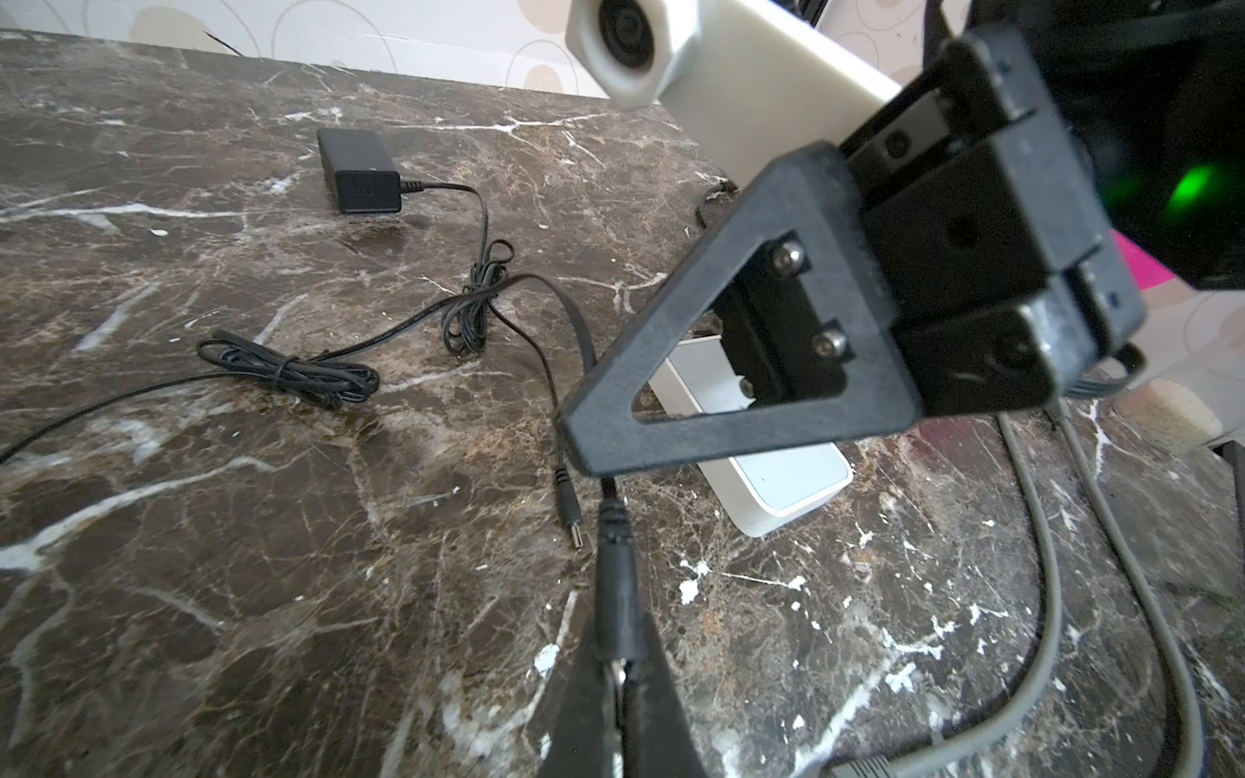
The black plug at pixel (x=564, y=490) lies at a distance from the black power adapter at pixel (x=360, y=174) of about 0.213 m.
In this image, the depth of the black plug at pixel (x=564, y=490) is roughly 0.188 m.
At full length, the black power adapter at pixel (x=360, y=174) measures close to 0.054 m.
